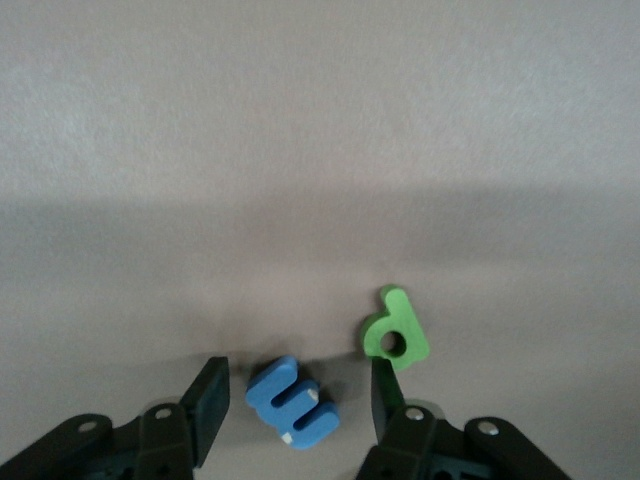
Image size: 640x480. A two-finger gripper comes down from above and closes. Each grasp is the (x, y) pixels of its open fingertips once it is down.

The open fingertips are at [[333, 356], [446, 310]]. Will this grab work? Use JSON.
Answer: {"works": true}

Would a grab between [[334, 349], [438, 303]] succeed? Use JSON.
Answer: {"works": true}

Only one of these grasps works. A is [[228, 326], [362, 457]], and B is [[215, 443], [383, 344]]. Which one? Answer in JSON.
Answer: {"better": "A", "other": "blocked"}

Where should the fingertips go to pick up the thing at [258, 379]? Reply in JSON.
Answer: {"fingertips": [[235, 435], [352, 362]]}

